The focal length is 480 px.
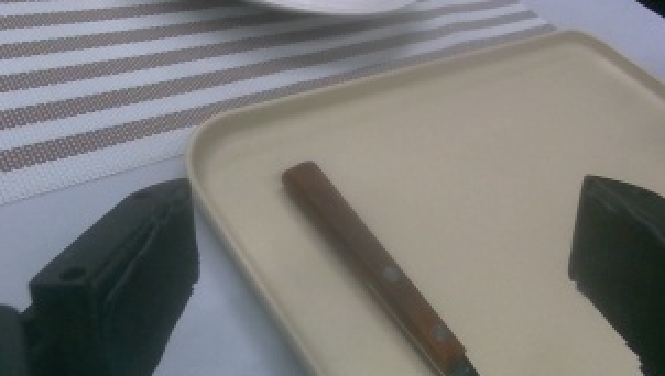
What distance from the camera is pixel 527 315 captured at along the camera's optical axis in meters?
0.202

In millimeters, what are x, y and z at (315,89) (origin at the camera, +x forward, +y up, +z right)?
(243, 51, -8)

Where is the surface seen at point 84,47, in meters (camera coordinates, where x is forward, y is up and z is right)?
(0.236, 0.070, -0.123)

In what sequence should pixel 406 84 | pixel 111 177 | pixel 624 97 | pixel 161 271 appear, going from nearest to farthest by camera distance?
pixel 161 271 → pixel 111 177 → pixel 406 84 → pixel 624 97

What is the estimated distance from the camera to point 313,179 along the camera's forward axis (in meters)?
0.203

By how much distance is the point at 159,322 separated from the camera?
7.9cm

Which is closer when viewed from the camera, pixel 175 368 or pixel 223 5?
pixel 175 368

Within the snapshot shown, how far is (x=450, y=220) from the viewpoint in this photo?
22.6cm

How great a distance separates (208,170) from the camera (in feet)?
0.666

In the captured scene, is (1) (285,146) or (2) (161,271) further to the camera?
(1) (285,146)

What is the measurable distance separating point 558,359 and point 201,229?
0.497 ft

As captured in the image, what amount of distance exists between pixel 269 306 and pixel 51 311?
0.352 feet

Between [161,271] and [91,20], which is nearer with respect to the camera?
[161,271]

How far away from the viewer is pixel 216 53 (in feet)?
0.855

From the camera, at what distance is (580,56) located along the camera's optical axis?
0.387 meters

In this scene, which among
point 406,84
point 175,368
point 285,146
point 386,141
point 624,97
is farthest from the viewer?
point 624,97

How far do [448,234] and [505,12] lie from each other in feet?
0.920

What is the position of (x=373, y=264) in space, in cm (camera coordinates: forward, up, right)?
(18.6, -3.0, 1.6)

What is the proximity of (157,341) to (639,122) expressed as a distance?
373mm

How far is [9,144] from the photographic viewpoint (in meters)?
0.189

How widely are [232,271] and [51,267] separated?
0.386 feet

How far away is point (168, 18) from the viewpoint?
26.9 cm
